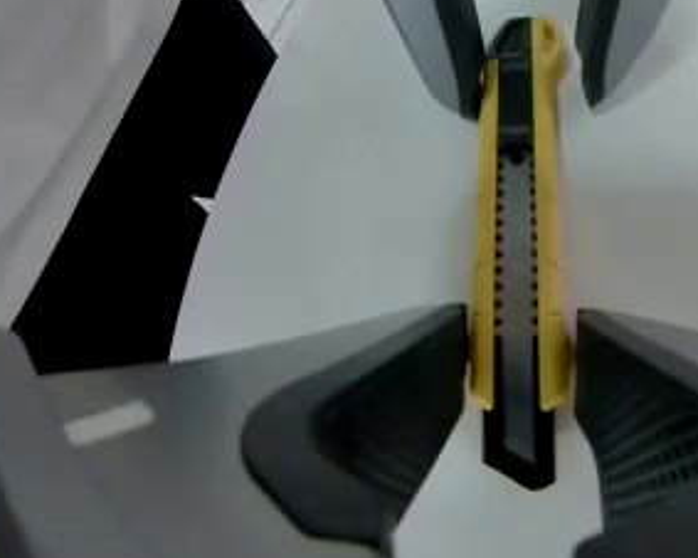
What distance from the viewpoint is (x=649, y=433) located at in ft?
0.221

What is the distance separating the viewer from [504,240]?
12.0cm

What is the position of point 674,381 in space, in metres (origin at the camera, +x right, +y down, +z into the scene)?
(0.057, 0.026, 0.057)

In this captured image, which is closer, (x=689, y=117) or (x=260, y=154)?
(x=689, y=117)

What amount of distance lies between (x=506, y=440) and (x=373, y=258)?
7.8 centimetres

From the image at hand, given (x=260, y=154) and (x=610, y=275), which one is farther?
(x=260, y=154)

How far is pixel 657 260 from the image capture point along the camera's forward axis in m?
0.094

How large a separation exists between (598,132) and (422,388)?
0.346 ft

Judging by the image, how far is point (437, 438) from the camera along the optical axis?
0.115 meters

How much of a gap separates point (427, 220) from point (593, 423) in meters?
0.085

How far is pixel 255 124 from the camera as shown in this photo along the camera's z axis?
0.603 feet

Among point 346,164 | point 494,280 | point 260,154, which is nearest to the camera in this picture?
point 494,280

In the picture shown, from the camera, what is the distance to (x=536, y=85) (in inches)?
4.44

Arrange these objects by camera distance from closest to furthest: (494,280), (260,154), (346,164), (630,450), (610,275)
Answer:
(630,450) → (610,275) → (494,280) → (346,164) → (260,154)

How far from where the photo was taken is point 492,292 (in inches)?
4.79

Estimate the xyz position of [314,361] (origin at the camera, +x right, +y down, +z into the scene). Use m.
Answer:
(-0.007, 0.017, 0.086)

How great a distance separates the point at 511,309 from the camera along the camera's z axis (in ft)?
0.393

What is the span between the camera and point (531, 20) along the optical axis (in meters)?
0.113

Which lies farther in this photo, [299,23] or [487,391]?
[299,23]

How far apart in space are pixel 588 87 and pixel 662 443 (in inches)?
4.39

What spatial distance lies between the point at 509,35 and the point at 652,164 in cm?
8.0

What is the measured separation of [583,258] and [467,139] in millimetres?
63

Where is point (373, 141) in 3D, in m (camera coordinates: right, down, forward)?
(0.008, -0.054, 0.150)
